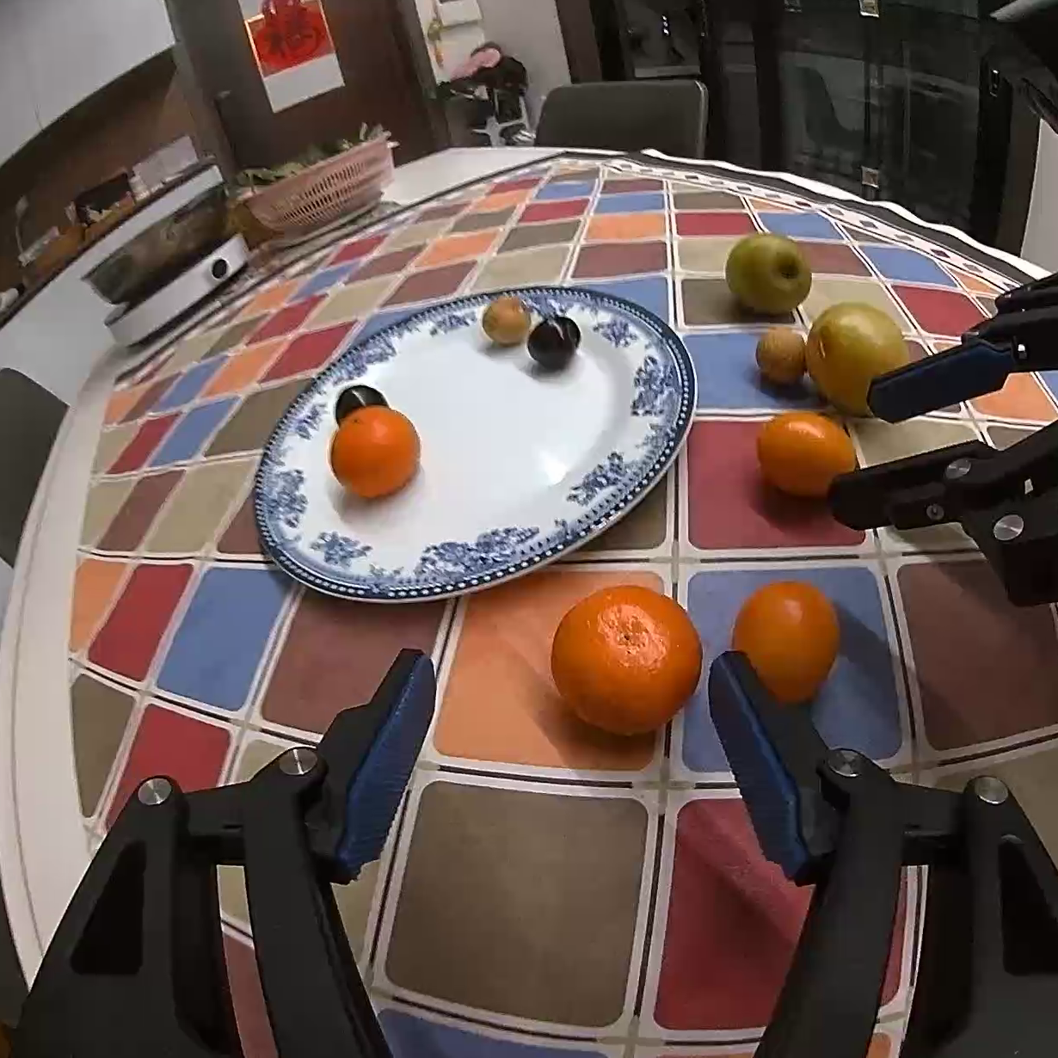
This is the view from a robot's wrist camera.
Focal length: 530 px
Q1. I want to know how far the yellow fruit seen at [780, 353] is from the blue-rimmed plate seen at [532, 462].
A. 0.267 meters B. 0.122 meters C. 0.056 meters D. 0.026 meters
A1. B

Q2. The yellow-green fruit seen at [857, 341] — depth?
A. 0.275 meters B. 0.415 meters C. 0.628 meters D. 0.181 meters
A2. D

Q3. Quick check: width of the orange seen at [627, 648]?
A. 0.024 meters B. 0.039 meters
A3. B

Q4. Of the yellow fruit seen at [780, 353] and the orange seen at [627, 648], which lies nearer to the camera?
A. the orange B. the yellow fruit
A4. A

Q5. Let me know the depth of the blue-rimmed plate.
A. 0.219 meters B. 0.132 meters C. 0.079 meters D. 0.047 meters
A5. A

